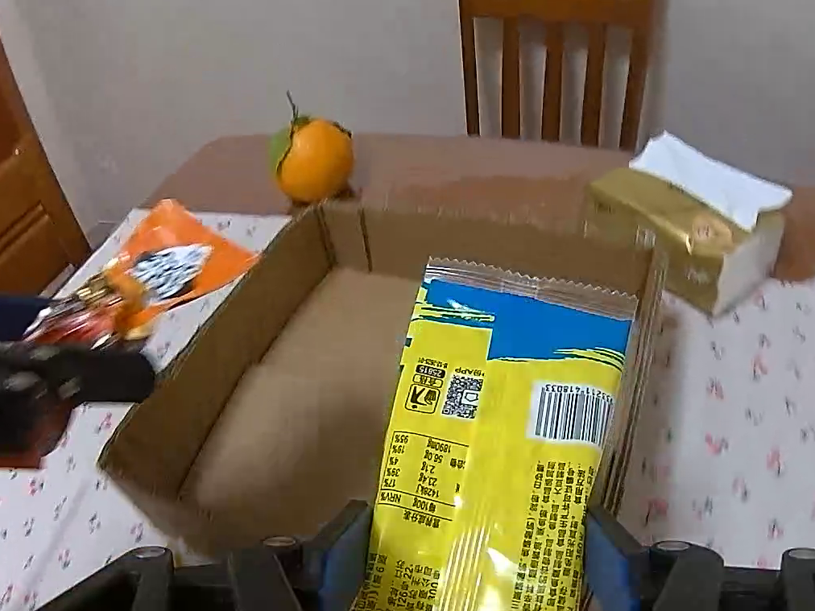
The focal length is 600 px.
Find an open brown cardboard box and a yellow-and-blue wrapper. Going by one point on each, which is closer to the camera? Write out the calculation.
Open brown cardboard box: pixel (306, 341), depth ≈ 40.3 cm
Yellow-and-blue wrapper: pixel (498, 406), depth ≈ 15.0 cm
Depths: 15.0 < 40.3
Closer to the camera: yellow-and-blue wrapper
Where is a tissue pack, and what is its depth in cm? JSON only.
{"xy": [692, 228], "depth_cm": 39.4}
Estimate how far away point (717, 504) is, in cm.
31.9
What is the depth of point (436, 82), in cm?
121.7
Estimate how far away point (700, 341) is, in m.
0.401
